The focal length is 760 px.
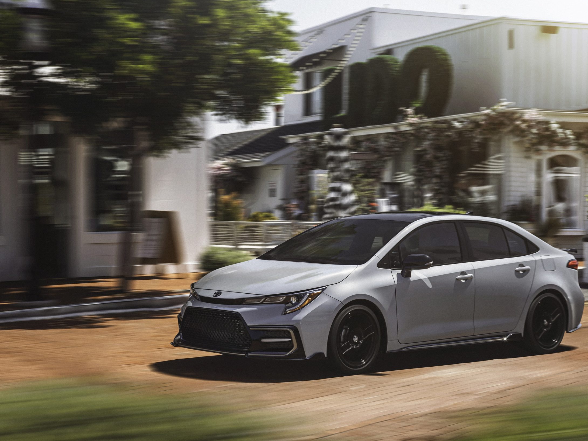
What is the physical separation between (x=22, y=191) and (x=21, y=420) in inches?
439

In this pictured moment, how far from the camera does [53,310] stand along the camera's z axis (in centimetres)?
1026

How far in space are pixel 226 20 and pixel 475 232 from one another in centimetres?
497

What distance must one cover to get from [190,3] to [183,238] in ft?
18.5

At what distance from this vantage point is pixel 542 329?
8293mm

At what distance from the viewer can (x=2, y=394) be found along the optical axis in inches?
123

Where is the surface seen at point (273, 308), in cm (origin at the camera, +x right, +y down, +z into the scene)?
(-17, 75, 645)

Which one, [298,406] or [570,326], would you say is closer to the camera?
[298,406]

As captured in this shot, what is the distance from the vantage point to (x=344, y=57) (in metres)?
26.6

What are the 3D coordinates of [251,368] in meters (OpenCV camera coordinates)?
(-0.40, 1.39, 7.16)

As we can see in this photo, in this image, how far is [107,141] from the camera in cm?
1163

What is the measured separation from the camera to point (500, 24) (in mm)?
20319

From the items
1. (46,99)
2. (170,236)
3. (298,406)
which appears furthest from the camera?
(170,236)

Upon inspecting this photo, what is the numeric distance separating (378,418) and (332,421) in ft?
1.18

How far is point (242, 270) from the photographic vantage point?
23.7ft

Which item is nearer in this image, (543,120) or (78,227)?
(78,227)

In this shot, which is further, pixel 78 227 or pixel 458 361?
pixel 78 227

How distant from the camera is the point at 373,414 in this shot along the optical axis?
18.2 feet

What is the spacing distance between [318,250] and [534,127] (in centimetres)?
1294

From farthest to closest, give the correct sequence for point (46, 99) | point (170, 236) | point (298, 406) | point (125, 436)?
point (170, 236), point (46, 99), point (298, 406), point (125, 436)

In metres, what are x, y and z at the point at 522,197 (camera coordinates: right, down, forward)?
(5.80, -0.58, 19.13)

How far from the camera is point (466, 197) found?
19586 millimetres

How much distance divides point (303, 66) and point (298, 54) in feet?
2.85
